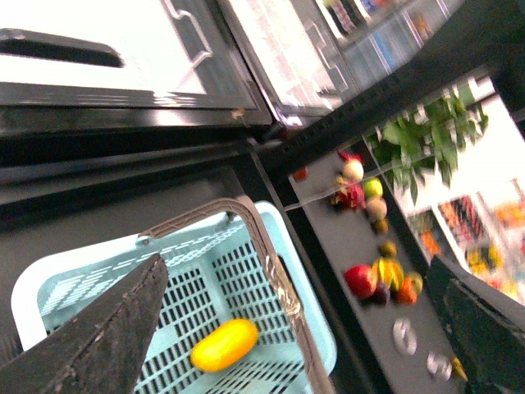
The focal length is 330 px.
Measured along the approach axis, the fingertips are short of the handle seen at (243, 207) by 22 cm.
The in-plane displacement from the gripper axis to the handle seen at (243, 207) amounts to 3 cm to the left and 11 cm down.
